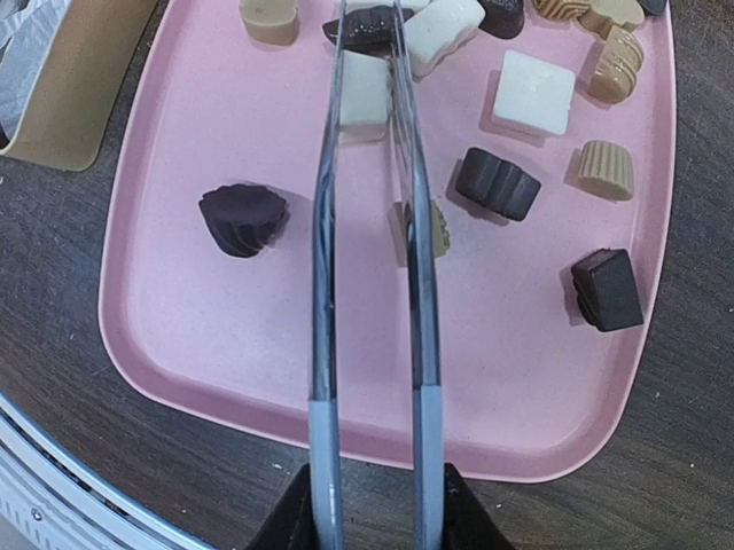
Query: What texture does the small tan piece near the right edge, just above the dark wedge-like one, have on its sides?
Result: Its sides have ridges running up and down.
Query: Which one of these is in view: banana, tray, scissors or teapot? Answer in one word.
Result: Tray
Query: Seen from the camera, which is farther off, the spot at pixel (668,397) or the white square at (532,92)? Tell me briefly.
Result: The spot at pixel (668,397) is the farther one.
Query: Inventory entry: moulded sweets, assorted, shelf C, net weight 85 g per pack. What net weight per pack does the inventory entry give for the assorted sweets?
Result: 85 g per pack
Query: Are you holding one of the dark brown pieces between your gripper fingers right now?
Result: No, you aren't.
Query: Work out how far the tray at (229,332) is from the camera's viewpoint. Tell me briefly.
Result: 145 millimetres.
